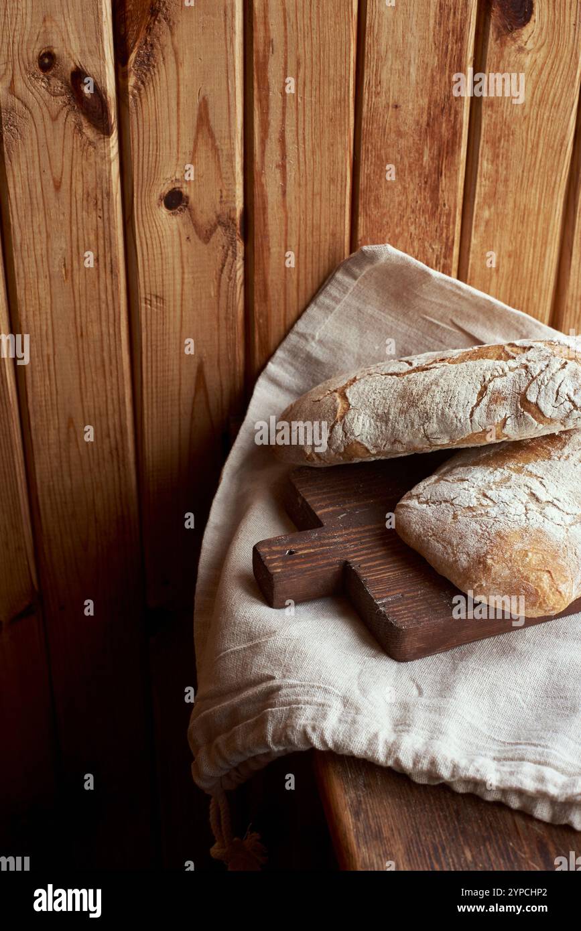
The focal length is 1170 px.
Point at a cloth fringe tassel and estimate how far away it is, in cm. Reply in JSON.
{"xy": [233, 844], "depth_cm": 85.6}
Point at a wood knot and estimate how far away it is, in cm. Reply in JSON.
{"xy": [91, 100], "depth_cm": 93.4}
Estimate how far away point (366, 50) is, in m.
0.97
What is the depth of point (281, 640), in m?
0.79
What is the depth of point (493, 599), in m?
0.78
